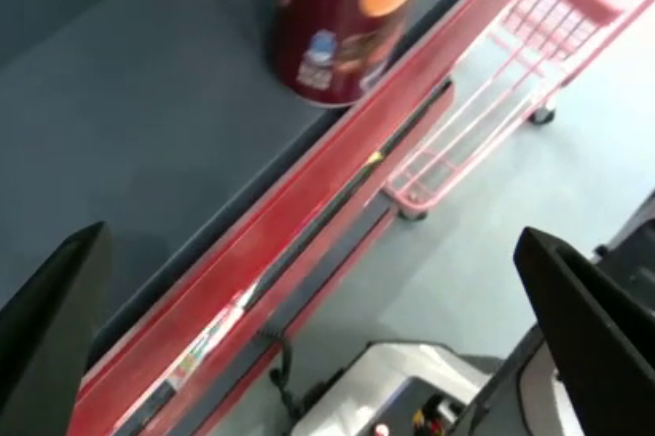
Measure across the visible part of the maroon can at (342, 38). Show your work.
Physical span ~ 6.1 cm
Edge pixels: (274, 38), (399, 38)
Apparent span = 399 - 274 = 125 px
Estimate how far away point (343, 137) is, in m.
0.29
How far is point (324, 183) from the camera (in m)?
0.30
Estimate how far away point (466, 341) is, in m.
1.30
